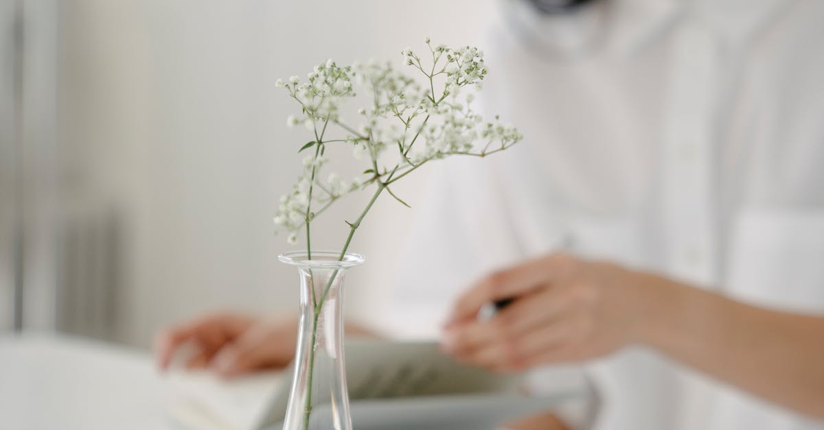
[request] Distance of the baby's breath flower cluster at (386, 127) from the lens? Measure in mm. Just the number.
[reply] 552
